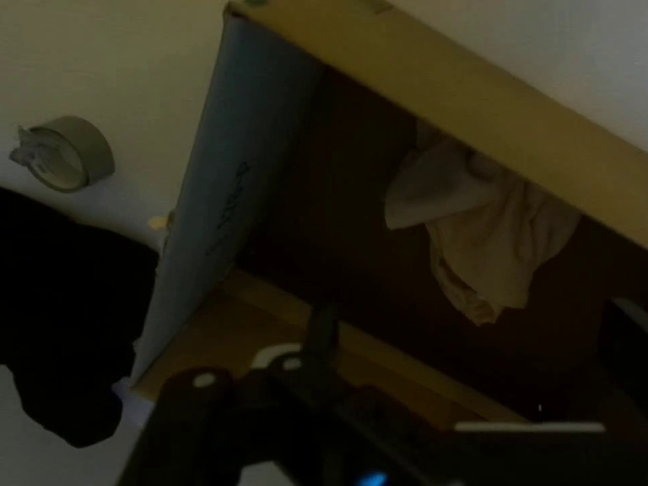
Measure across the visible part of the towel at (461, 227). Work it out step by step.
Actual size ≈ 18.8 cm
Endpoints: (390, 184), (534, 271)
Apparent size = √((534 - 390)² + (271 - 184)²) = 168 px
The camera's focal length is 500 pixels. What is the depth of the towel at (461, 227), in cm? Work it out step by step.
Depth = focal length · actual size / apparent size = 500 · 18.8 / 168 = 56.0 cm
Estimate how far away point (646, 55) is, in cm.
46.1
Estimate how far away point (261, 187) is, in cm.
52.6
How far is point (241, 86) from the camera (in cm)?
32.8
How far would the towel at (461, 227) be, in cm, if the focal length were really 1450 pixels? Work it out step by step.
Depth = focal length · actual size / apparent size = 1450 · 18.8 / 168 = 162.3 cm
